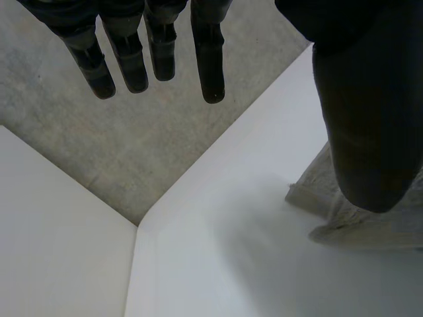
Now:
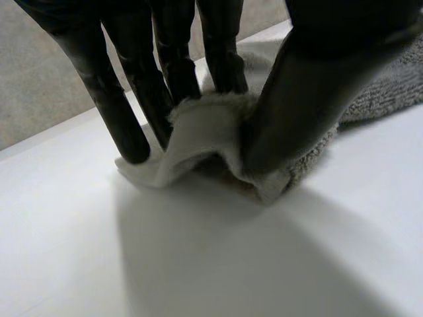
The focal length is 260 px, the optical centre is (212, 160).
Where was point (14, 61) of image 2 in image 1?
[144, 122]
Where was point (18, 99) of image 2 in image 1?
[155, 154]
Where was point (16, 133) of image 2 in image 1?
[160, 186]
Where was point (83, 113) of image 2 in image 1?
[210, 147]
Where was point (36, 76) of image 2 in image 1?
[163, 129]
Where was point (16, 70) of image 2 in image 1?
[147, 129]
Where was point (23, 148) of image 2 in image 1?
[177, 197]
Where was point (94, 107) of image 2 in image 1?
[219, 139]
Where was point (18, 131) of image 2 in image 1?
[162, 183]
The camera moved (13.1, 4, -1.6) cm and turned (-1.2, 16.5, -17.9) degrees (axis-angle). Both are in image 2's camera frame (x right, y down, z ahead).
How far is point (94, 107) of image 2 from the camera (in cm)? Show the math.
Same point in image 1: (219, 139)
Lens distortion: small
Without the rotation = (219, 139) rotated by (1.2, -16.5, 17.9) degrees = (151, 124)
Parallax in x = 151 - 94 = 57 px
Pixels from centre = 151 - 212 = -61 px
Depth = (focal length × move right - pixels from centre × move ahead) / parallax = (260 × 13.1 - (-61) × (-1.6)) / 57 = (3406 - 97.6) / 57 = 3308.4 / 57 = 58.0 cm
